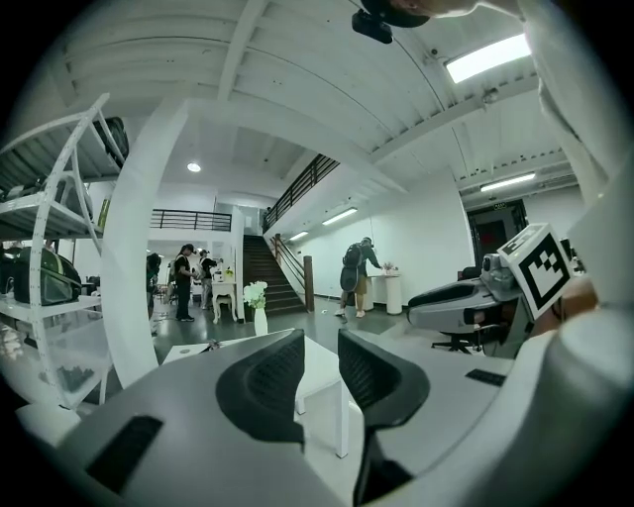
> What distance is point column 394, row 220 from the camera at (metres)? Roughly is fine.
2.90 metres from the camera.
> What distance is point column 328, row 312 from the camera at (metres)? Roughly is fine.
3.06 metres from the camera.
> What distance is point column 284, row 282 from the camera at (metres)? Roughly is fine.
3.87 metres from the camera.
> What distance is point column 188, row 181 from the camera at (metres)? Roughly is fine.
4.34 metres from the camera.
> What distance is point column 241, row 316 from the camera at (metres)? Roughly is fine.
2.45 metres from the camera.
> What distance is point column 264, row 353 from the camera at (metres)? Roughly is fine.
0.07 metres from the camera.
